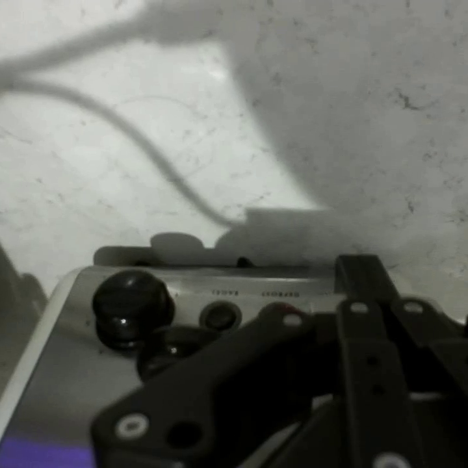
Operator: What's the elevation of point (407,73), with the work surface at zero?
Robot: roughly 0.0 centimetres
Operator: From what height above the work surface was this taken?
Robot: roughly 15.2 centimetres
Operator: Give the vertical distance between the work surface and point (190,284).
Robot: roughly 3.2 centimetres
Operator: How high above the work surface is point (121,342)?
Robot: roughly 6.3 centimetres
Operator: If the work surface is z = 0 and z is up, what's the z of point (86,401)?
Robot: roughly 8.3 centimetres
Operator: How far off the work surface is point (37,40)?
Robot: roughly 0.0 centimetres
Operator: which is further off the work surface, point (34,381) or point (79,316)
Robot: point (34,381)
